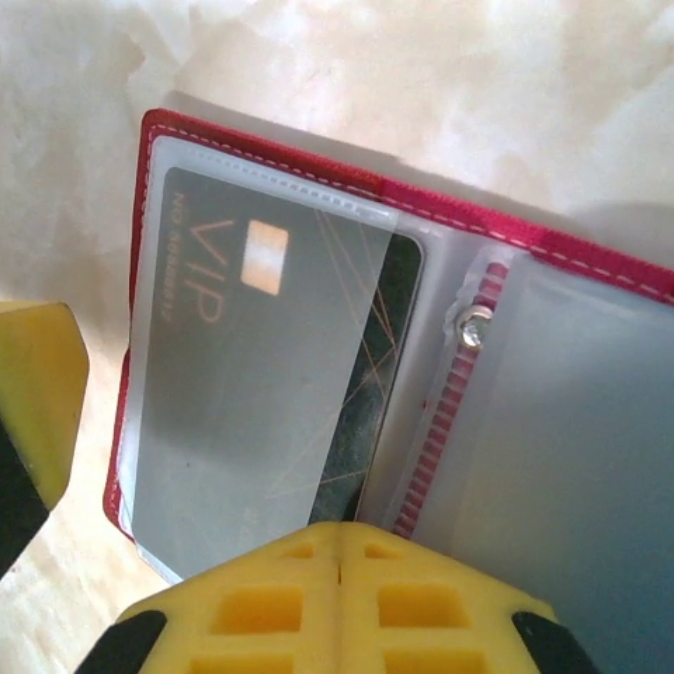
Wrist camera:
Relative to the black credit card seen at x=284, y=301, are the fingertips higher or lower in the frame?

lower

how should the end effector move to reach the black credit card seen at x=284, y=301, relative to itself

left: 0.4 inches, up: 1.4 inches and forward: 1.0 inches

